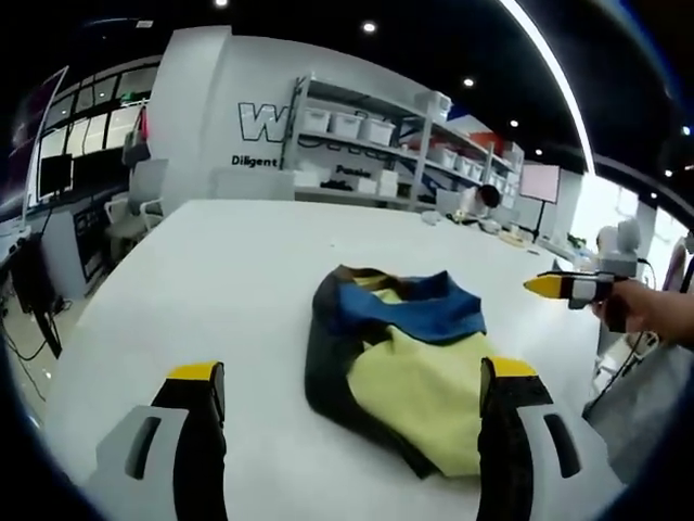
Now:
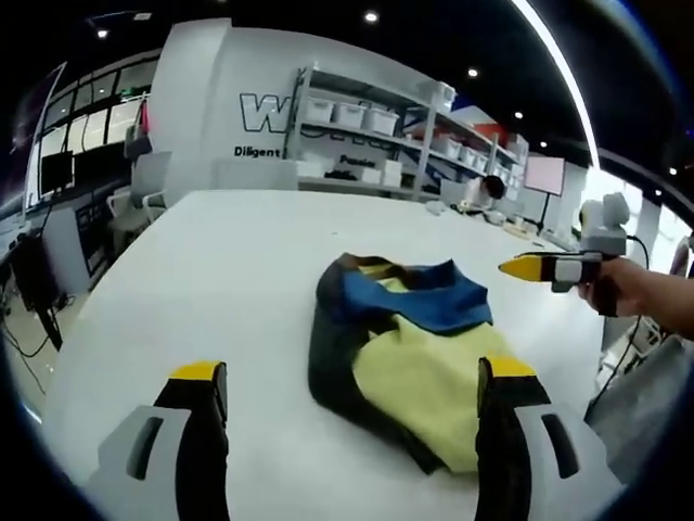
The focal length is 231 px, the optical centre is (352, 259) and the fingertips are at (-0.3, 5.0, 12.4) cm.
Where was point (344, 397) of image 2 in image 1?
[340, 405]
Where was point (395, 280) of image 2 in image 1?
[389, 291]
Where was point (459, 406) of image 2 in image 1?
[452, 413]
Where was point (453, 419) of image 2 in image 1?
[446, 425]
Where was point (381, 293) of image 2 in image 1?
[375, 304]
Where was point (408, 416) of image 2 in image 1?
[401, 422]
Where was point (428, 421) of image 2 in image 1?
[422, 428]
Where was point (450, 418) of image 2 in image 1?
[443, 424]
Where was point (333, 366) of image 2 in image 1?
[329, 373]
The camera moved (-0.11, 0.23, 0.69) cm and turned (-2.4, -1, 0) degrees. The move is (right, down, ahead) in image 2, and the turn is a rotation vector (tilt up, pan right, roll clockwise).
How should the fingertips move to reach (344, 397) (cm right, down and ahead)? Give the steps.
In image 1: (340, 405)
Lens distortion: too large to triangulate
Depth by eye ≈ 15.9 cm
Right of the camera ≈ -0.6 cm
Down from the camera ≈ 11.0 cm
Offset = (right, down, depth) - fingertips = (-0.6, 11.0, 15.9) - (-0.3, 5.0, 12.4) = (-0.3, 6.0, 3.5) cm
Between the fingers? no
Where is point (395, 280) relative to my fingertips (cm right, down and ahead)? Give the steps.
In image 1: (389, 291)
Lens distortion: small
Corrected for the turn = (389, 291) rotated by (2.4, 1, 0) degrees = (393, 281)
Disparity in x = 393 - 395 = -2 px, too small to triangulate
Depth by eye ≈ 36.7 cm
Right of the camera ≈ 7.0 cm
Down from the camera ≈ 3.4 cm
Offset = (right, down, depth) - fingertips = (7.0, 3.4, 36.7) - (-0.3, 5.0, 12.4) = (7.3, -1.6, 24.3) cm
Between the fingers? no
